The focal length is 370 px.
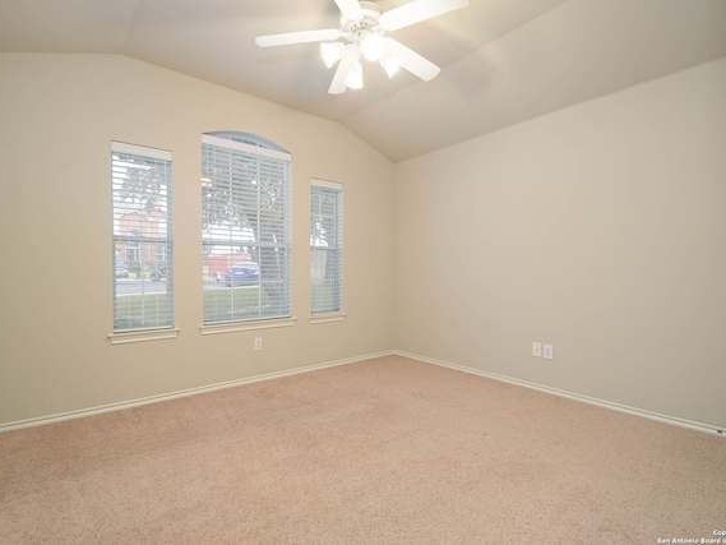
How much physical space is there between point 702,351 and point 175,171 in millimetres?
3951

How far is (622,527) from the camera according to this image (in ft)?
4.94

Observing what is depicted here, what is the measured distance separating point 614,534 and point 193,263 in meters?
3.12

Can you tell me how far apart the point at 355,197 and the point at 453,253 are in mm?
1254

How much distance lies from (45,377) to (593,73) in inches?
170

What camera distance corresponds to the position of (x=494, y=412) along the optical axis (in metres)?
2.71

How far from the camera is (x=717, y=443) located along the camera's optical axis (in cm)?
220

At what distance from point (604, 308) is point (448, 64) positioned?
7.17ft

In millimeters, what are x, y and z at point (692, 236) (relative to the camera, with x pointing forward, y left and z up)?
(2403, -2102, 229)

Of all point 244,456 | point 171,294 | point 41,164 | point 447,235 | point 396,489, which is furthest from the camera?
point 447,235

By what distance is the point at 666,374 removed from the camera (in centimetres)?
252

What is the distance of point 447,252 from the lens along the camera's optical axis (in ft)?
13.0

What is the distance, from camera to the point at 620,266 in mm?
2707

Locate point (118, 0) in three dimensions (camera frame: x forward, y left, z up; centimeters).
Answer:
(212, 141, 156)

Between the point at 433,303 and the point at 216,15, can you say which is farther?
the point at 433,303

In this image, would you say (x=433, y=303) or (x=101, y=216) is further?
(x=433, y=303)

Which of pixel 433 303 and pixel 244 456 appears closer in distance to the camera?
pixel 244 456

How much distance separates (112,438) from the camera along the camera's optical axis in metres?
2.29

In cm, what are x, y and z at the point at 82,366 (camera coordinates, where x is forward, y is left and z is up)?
(262, 200, -67)

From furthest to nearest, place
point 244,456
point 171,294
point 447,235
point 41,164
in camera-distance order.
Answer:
point 447,235, point 171,294, point 41,164, point 244,456

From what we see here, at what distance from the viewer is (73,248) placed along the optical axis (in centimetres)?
258

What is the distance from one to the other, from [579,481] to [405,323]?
8.93 feet

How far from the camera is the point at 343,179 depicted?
4087mm
